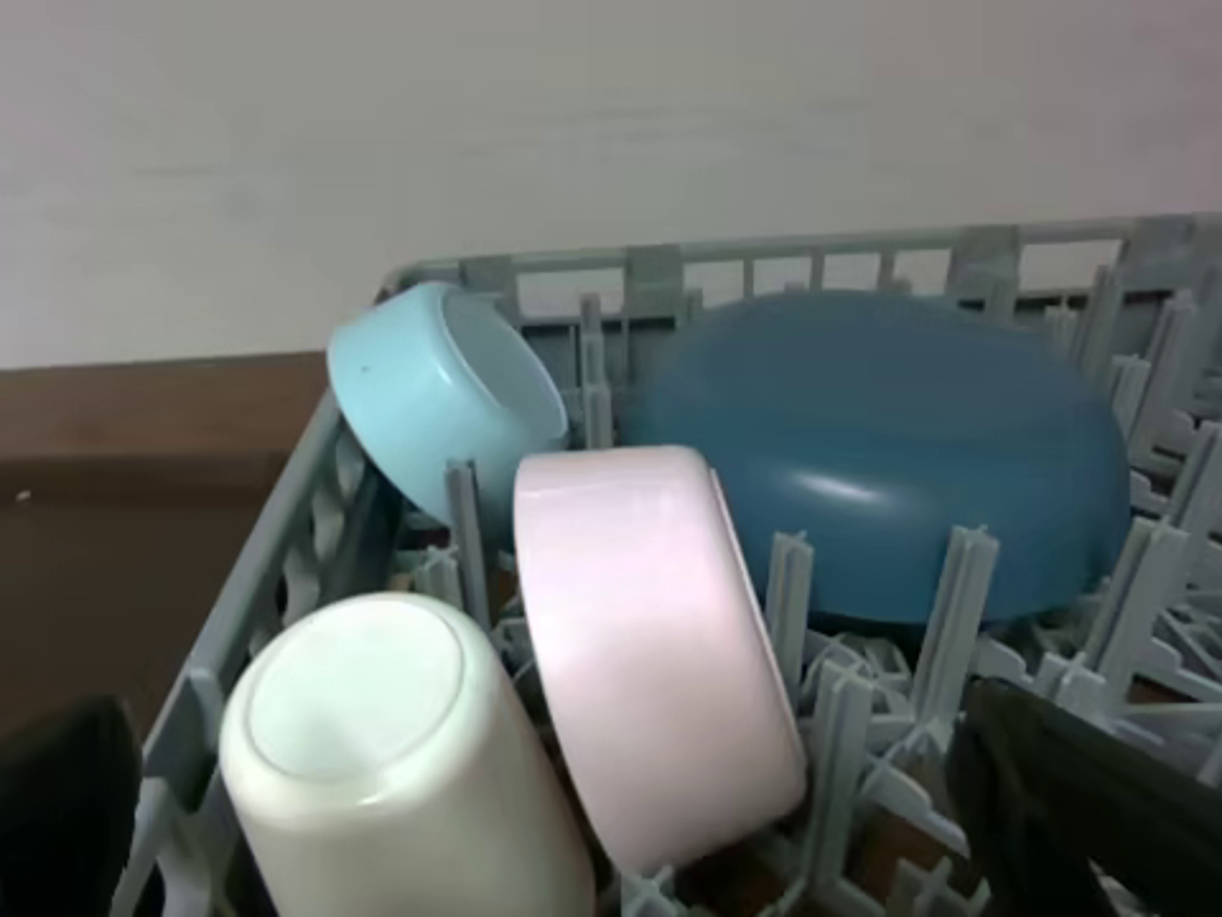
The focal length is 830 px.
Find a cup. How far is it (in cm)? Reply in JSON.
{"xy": [372, 739], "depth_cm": 15.3}
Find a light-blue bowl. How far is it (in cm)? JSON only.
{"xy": [451, 396], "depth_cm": 32.1}
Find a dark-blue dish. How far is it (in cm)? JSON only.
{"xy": [874, 459], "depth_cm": 27.4}
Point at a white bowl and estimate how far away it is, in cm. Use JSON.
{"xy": [655, 648], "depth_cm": 18.0}
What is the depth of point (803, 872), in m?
0.239
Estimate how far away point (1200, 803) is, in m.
0.065
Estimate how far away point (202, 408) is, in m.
0.559
